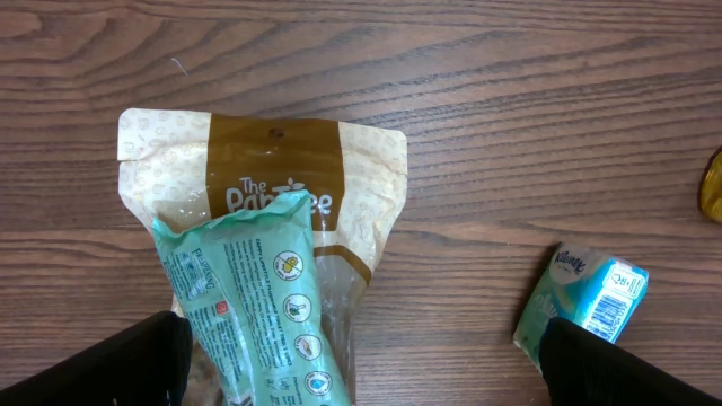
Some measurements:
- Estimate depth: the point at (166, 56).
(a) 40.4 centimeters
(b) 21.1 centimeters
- (b)
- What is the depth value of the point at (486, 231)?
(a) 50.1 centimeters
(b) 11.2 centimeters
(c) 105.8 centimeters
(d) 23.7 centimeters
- (d)
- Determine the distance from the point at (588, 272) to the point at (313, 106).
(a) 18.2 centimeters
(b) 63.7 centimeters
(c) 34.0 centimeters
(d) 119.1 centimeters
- (a)
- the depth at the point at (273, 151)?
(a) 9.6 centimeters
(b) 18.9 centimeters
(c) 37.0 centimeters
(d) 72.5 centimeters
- (b)
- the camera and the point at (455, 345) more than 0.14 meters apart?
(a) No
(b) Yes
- (b)
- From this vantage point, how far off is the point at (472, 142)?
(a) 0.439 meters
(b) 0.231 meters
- (b)
